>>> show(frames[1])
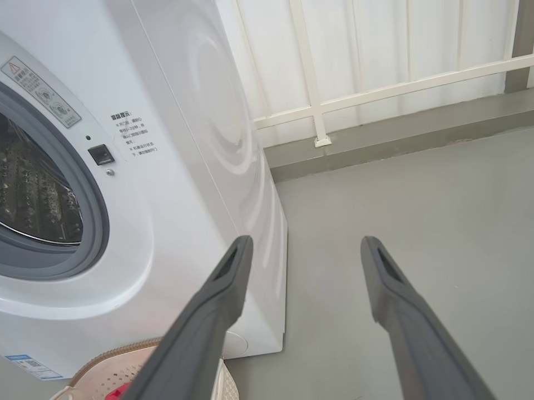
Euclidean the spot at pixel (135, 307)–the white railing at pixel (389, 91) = 104.8 centimetres
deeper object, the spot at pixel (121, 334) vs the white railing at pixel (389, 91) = The white railing at pixel (389, 91)
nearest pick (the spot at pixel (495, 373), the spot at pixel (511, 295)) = The spot at pixel (495, 373)
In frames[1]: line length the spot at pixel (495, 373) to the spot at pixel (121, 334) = 61.4 centimetres
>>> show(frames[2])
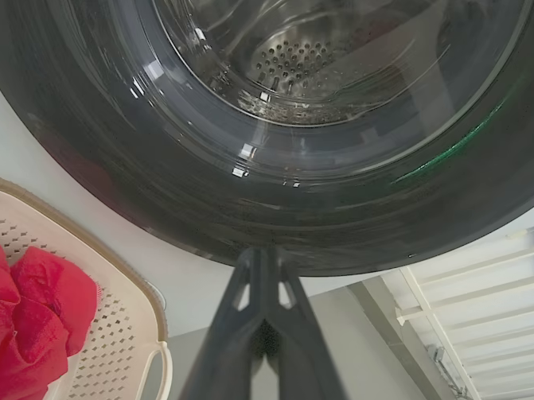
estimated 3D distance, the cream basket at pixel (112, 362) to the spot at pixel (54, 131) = 29.2 centimetres
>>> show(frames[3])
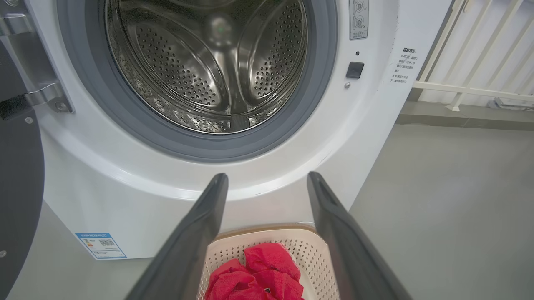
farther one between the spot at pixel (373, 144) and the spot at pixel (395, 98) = The spot at pixel (373, 144)
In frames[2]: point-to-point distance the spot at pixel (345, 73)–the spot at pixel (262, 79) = 7.2 centimetres
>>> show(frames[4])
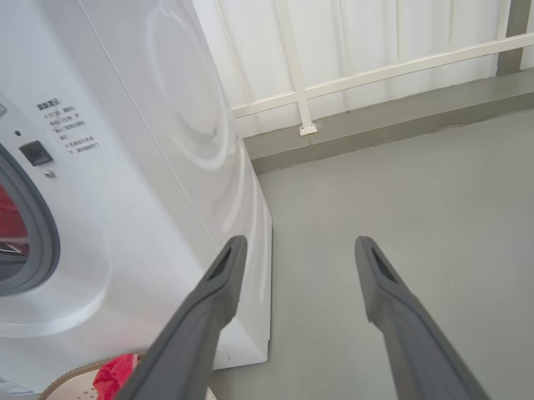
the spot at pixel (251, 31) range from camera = 91.9 centimetres
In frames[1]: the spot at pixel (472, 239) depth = 58.5 centimetres
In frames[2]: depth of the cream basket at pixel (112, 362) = 45.6 centimetres
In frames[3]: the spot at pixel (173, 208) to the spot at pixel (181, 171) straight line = 8.1 centimetres
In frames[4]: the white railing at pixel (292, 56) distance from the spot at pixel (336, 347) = 85.9 centimetres
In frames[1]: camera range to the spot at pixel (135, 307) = 46.2 centimetres
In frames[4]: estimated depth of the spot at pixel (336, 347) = 46.8 centimetres
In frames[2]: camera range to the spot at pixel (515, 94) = 26.7 centimetres
